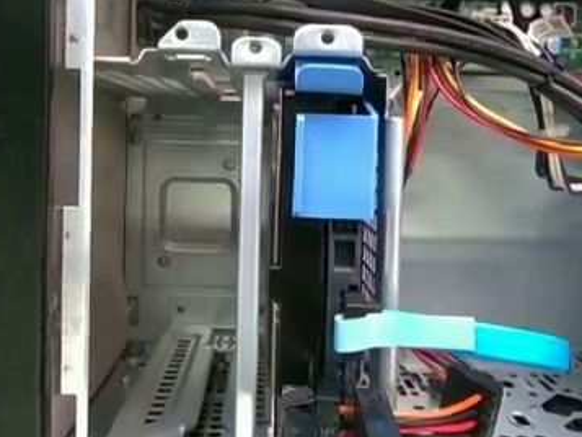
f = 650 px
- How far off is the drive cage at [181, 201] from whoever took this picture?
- 31.5 centimeters or so.
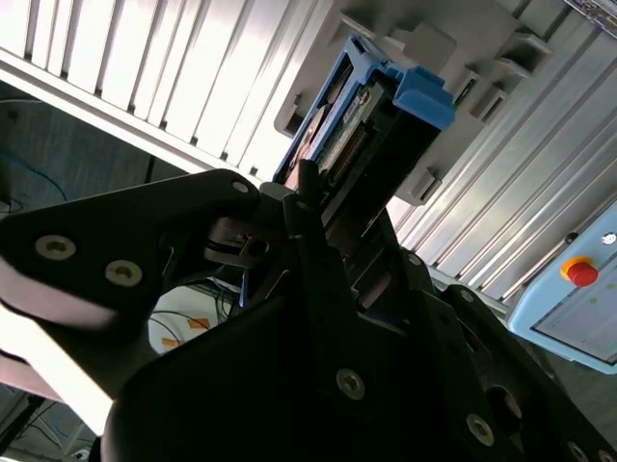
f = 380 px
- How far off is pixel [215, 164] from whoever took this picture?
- 47.3 centimeters or so.
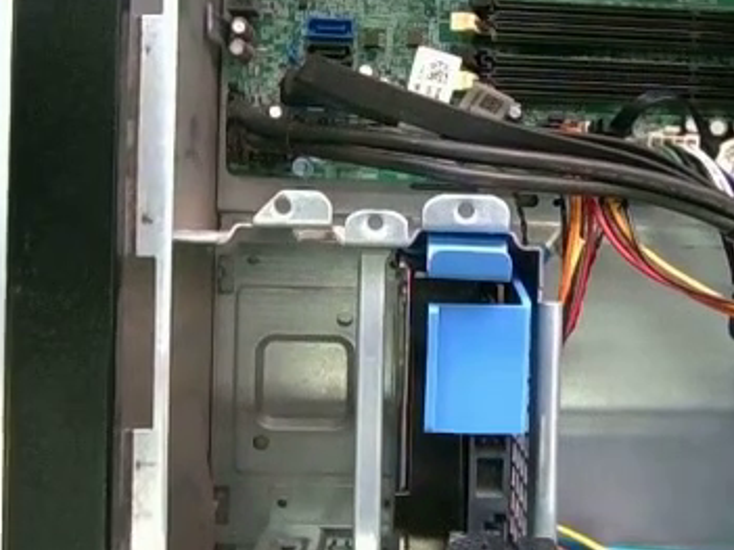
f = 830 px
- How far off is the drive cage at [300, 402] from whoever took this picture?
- 32.3 centimeters or so.
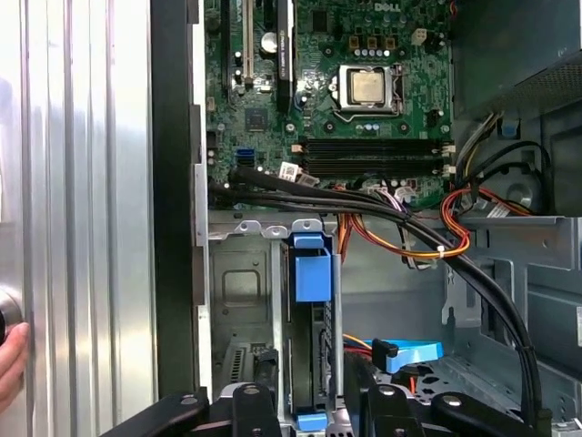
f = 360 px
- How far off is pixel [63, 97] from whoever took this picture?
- 34.5 centimeters or so.
